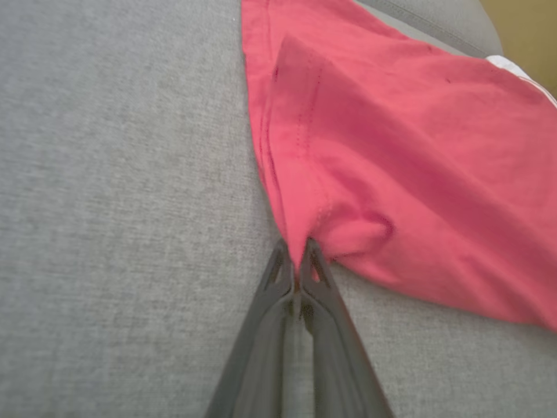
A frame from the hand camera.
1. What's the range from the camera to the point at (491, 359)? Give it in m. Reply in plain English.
Measured from the camera, the point at (491, 359) is 0.116 m away.
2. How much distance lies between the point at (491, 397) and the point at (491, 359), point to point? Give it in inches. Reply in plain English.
In the real scene, the point at (491, 397) and the point at (491, 359) are separated by 0.6 in, point to point.
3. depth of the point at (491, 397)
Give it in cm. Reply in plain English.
From the viewpoint of this photo, the point at (491, 397) is 10.9 cm away.
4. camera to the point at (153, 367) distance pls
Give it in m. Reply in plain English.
The z-distance from the camera to the point at (153, 367) is 0.082 m.
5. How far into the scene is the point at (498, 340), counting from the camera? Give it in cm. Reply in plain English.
The point at (498, 340) sits 12.1 cm from the camera.
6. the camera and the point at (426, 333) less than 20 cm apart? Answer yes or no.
Yes.
